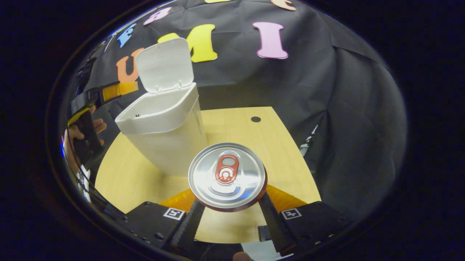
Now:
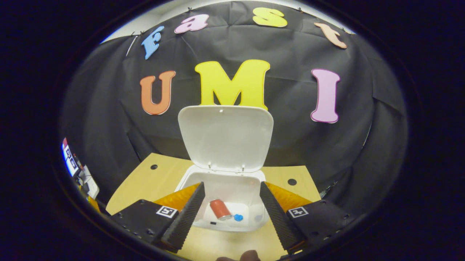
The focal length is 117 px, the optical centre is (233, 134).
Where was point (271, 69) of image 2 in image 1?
[216, 28]
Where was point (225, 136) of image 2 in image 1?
[162, 61]
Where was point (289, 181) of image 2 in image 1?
[252, 118]
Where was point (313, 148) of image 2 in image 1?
[272, 86]
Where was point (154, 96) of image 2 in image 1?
[128, 70]
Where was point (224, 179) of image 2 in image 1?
[168, 98]
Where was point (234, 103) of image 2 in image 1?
[188, 56]
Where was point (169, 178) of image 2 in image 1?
hidden
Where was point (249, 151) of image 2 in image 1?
[179, 66]
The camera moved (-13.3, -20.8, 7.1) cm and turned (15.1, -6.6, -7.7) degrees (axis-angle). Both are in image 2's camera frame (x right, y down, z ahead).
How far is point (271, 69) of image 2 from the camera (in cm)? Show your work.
Match in image 1: (216, 28)
Lens distortion: too large to triangulate
Depth by eye: about 42.0 cm
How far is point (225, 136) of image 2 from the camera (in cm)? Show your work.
Match in image 1: (162, 61)
Lens distortion: too large to triangulate
Depth by eye: about 23.5 cm
